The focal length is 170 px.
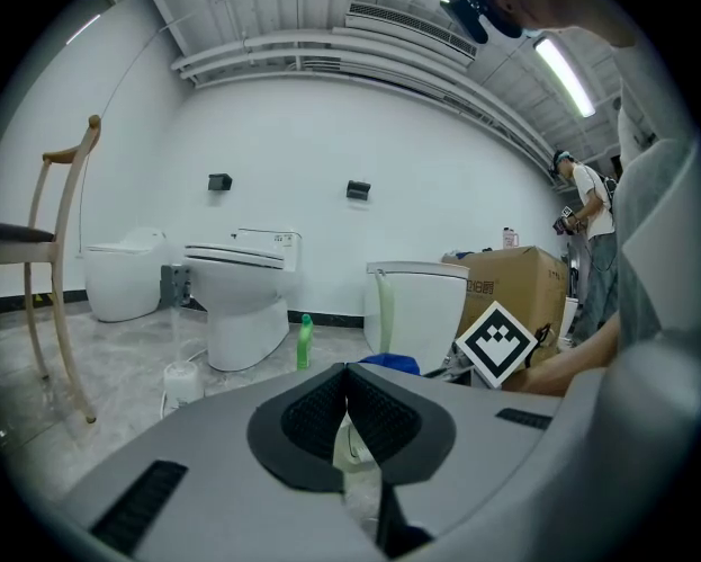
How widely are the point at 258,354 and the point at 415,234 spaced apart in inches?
53.59

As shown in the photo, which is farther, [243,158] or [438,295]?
[243,158]

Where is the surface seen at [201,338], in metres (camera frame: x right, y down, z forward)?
(-0.769, 0.299, 0.685)

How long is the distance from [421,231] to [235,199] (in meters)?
1.541

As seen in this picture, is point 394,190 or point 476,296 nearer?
point 476,296

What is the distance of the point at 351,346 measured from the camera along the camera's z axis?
937mm

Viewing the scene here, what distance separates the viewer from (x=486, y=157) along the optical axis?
1449 millimetres

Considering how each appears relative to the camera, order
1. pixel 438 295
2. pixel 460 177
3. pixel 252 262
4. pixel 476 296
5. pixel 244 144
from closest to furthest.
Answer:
pixel 252 262, pixel 438 295, pixel 476 296, pixel 244 144, pixel 460 177

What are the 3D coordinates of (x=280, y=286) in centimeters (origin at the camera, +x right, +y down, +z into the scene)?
(-30.5, 2.5, 70.9)

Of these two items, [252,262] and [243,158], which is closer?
[252,262]

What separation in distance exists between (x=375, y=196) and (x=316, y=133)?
2.537 feet

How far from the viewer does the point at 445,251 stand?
1.389 metres

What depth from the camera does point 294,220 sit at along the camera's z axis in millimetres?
1203

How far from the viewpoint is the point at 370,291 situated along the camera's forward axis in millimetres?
1014

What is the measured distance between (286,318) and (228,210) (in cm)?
98.0

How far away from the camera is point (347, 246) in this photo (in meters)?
1.269

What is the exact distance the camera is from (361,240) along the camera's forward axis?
1.283 m

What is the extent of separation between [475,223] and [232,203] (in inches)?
86.49

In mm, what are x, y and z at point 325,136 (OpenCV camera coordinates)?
(-205, -1238, 1194)

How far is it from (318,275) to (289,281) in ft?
1.447

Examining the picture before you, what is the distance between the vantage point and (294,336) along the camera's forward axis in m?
0.984

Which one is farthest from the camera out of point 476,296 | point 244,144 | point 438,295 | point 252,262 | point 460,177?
point 460,177

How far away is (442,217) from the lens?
1.373m
